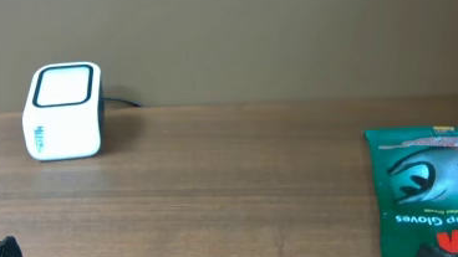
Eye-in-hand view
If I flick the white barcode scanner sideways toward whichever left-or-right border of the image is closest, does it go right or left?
Left
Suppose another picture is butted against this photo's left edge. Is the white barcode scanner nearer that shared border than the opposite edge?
Yes
